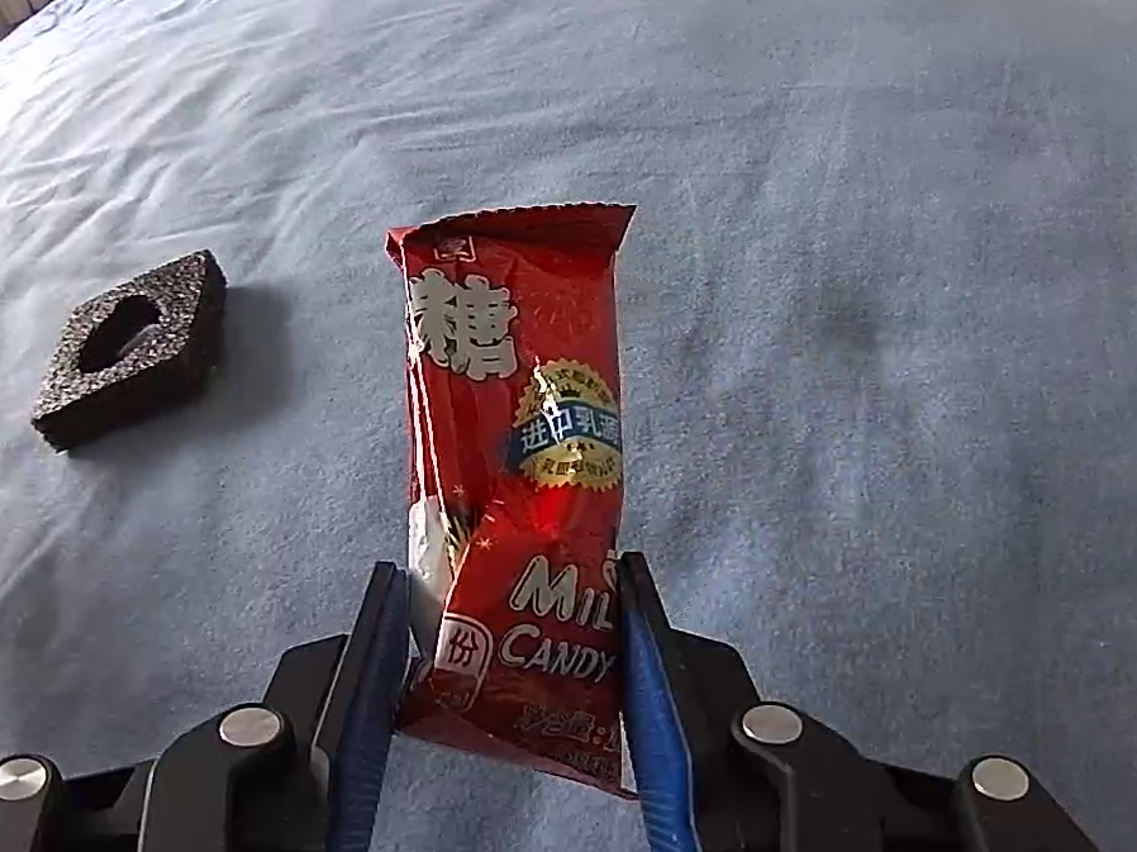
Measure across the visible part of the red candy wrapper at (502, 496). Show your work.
Physical size ≈ 3.2 cm
Endpoints: (409, 496), (622, 498)
Apparent size = √((622 − 409)² + (498 − 496)²) = 213 px
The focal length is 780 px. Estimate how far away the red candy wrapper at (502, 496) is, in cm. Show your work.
Distance = focal length × physical size ÷ apparent size = 780 × 3.2 ÷ 213 = 11.7 cm
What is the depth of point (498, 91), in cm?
32.6
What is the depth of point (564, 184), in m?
0.262
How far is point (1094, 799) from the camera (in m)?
0.095
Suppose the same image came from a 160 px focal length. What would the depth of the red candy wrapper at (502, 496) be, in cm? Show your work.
Distance = focal length × physical size ÷ apparent size = 160 × 3.2 ÷ 213 = 2.4 cm
